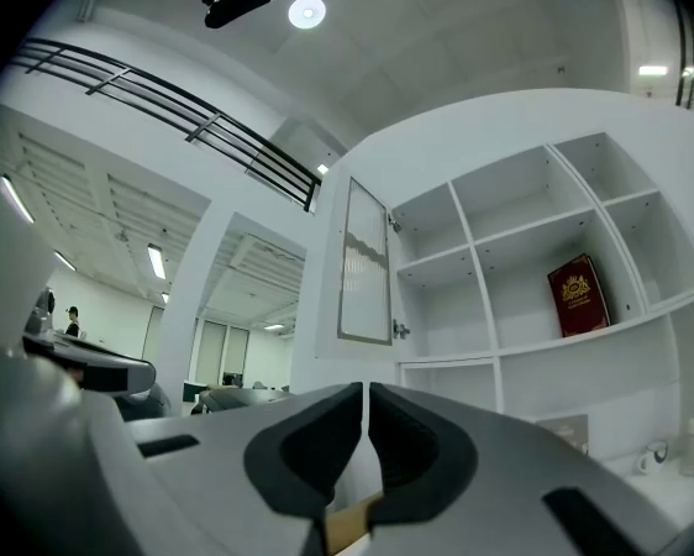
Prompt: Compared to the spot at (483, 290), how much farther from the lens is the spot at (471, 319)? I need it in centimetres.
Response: 18.7cm

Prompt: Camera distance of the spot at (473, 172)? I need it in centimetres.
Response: 57.6cm

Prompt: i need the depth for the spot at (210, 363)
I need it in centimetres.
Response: 507.4cm

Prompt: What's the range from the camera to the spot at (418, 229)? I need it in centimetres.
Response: 89.2cm

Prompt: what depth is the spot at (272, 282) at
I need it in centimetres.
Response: 308.7cm

